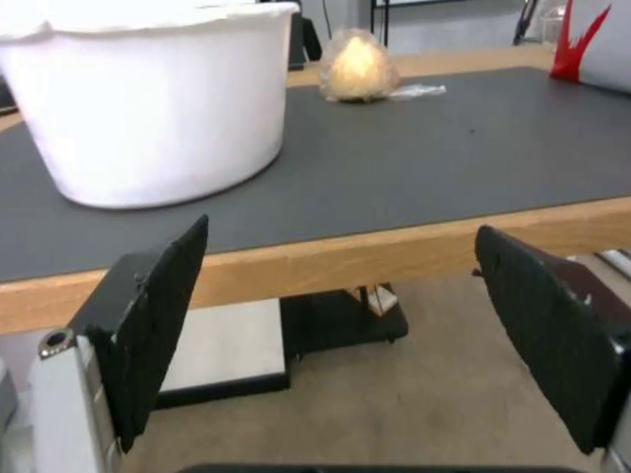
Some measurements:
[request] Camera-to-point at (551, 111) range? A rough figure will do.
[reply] 395 millimetres
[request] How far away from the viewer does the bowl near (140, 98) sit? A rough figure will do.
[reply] 218 millimetres
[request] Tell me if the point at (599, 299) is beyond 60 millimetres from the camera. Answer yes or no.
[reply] yes
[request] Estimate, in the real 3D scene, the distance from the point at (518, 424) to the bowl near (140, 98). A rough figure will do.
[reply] 1167 millimetres
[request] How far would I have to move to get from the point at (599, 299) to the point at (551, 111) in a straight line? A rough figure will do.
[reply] 390 millimetres
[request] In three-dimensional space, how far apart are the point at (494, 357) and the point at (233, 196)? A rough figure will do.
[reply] 1197 millimetres
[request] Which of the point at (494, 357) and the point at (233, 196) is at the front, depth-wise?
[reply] the point at (233, 196)
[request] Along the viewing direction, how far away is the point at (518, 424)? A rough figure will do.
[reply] 1016 millimetres
